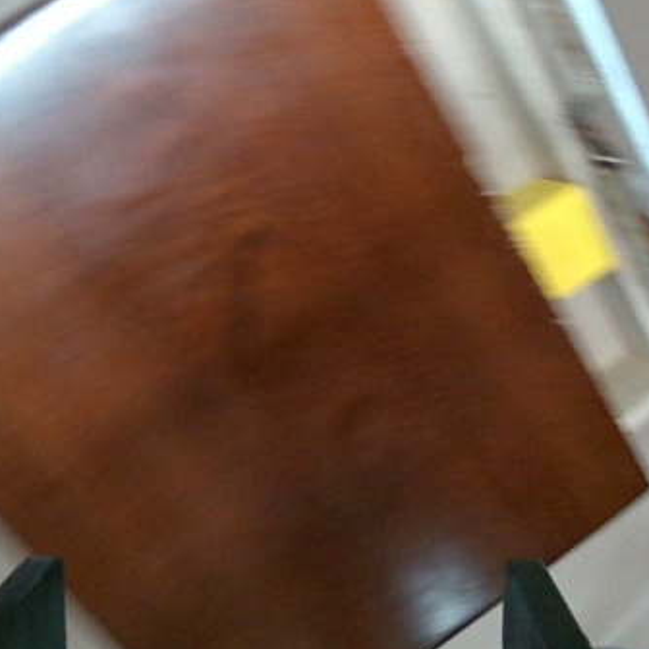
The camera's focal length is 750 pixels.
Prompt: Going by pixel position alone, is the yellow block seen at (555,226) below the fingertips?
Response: no

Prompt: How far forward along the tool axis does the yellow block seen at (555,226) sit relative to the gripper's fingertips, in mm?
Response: about 229 mm

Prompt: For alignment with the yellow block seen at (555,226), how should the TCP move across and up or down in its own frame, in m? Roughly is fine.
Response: right 0.12 m; up 0.08 m

